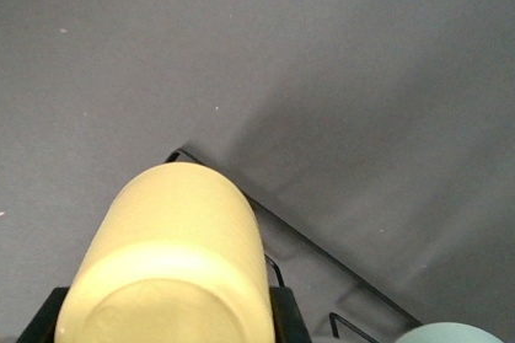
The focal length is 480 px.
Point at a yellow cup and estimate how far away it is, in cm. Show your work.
Pixel: (164, 339)
Opposite edges: (65, 301), (268, 301)
Size in pixels = 268 - 65 = 203 px
True size ≈ 5.6 cm
Distance = focal length × true size / size in pixels = 480 × 5.6 / 203 = 13.2 cm
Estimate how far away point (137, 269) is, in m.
0.13
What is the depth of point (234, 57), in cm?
30.1
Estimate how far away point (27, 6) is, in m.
0.31
